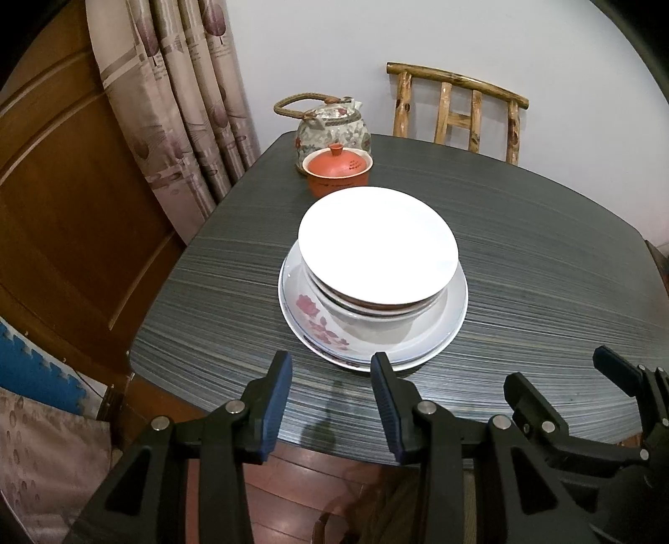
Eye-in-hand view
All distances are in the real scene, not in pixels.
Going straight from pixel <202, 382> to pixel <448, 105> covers 30.6 inches.
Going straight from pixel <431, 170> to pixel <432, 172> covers 0.4 inches.
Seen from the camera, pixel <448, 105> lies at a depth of 19.7 inches.
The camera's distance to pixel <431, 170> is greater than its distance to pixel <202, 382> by 7.5 inches.
